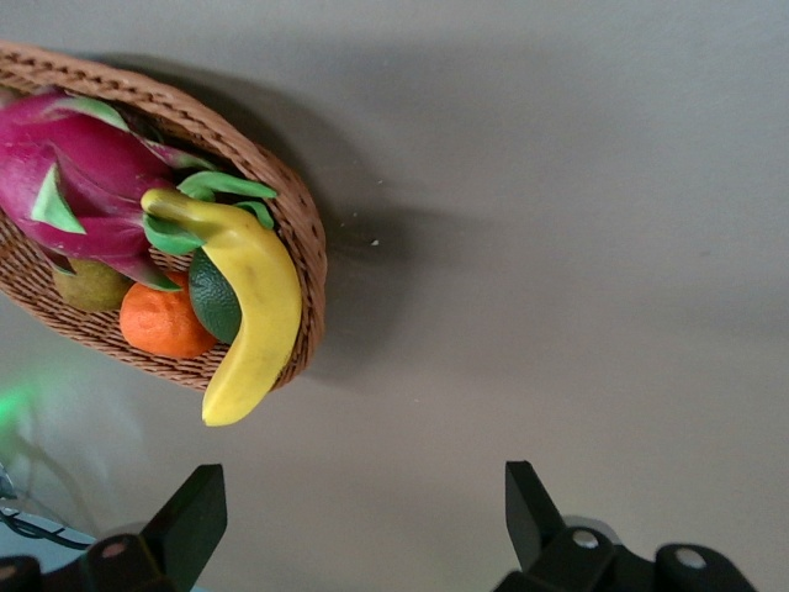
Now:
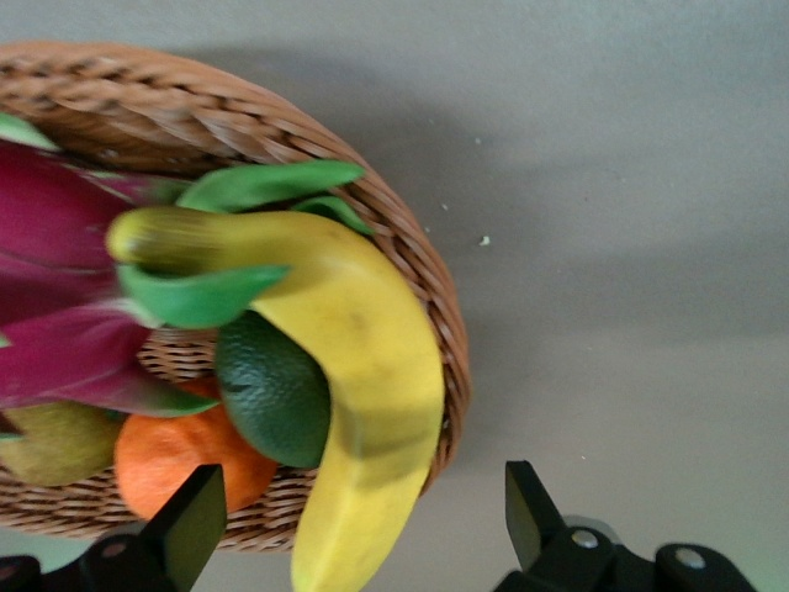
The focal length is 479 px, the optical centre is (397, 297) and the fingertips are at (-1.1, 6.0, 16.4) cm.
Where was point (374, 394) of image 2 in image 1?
[253, 309]
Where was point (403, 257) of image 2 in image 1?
[295, 243]
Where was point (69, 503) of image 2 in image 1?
[88, 324]
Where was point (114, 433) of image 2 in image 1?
[124, 289]
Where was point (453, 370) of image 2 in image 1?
[313, 314]
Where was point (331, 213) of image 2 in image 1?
[254, 212]
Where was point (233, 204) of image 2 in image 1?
[213, 187]
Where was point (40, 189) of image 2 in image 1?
[116, 150]
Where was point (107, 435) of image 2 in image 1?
[120, 289]
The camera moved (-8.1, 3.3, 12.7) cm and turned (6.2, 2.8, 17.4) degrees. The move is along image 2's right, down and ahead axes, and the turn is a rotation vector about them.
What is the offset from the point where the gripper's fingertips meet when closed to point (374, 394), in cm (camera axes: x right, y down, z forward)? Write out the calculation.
Match in image 1: (253, 309)
Lens distortion: small
Without the rotation = (253, 309) rotated by (-6.2, -2.8, -17.4) degrees = (244, 409)
Shift in x = 244 - 374 = -130 px
Pixels from centre = 244 - 397 = -153 px
Depth = (focal length * move right - pixels from centre * move ahead) / shift = (479 * (-8.1) - (-153) * 12.7) / (-130) = (-3879.9 - (-1943.1)) / (-130) = -1936.8 / (-130) = 14.9 cm
Right of the camera = (x - centre x) * depth / focal length = (374 - 397) * 14.9 / 479 = -0.7 cm
Down from the camera = (y - centre y) * depth / focal length = (394 - 297) * 14.9 / 479 = 3.0 cm
Offset = (right, down, depth) - fingertips = (-0.7, 3.0, 14.9) - (-1.1, 6.0, 16.4) = (0.4, -3.0, -1.5) cm
Between the fingers? no
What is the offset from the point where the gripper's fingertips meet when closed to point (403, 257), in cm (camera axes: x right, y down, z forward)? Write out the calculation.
Match in image 1: (295, 243)
Lens distortion: small
Without the rotation = (295, 243) rotated by (-6.2, -2.8, -17.4) degrees = (267, 331)
Shift in x = 267 - 403 = -136 px
Pixels from centre = 267 - 397 = -130 px
Depth = (focal length * move right - pixels from centre * move ahead) / shift = (479 * (-8.1) - (-130) * 12.7) / (-136) = (-3879.9 - (-1651)) / (-136) = -2228.9 / (-136) = 16.4 cm
Right of the camera = (x - centre x) * depth / focal length = (403 - 397) * 16.4 / 479 = 0.2 cm
Down from the camera = (y - centre y) * depth / focal length = (257 - 297) * 16.4 / 479 = -1.4 cm
Offset = (right, down, depth) - fingertips = (0.2, -1.4, 16.4) - (-1.1, 6.0, 16.4) = (1.3, -7.4, 0.0) cm
Between the fingers? no
